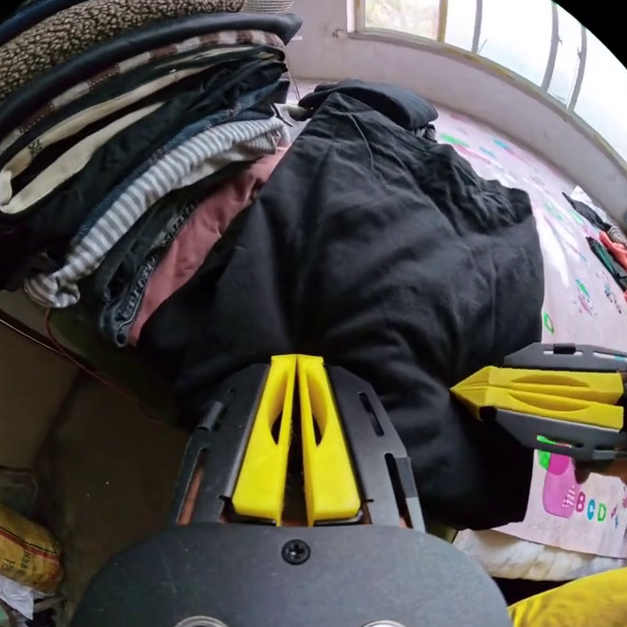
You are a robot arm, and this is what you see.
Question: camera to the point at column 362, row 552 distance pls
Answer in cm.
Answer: 3.7 centimetres.

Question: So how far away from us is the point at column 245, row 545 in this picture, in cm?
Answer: 3.7 centimetres.

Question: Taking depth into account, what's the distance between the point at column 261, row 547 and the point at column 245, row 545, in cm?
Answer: 0.4 centimetres.

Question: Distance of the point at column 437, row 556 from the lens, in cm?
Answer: 3.6 centimetres.

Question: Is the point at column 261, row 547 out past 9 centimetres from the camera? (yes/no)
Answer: No.

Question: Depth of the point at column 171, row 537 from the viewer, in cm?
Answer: 3.5 centimetres.

